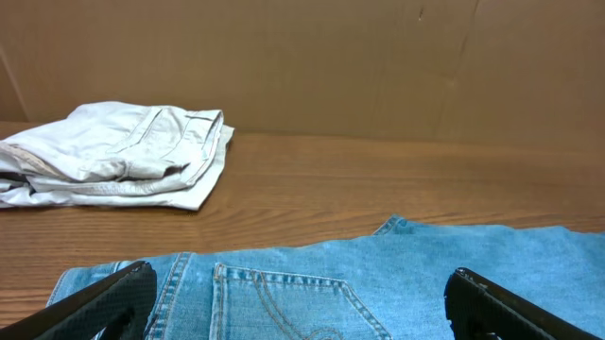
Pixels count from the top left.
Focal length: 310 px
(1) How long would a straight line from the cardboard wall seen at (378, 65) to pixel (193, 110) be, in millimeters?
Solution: 366
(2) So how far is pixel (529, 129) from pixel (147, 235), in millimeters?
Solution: 763
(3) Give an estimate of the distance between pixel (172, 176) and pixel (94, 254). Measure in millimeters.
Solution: 128
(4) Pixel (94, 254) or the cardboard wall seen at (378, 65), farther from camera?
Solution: cardboard wall seen at (378, 65)
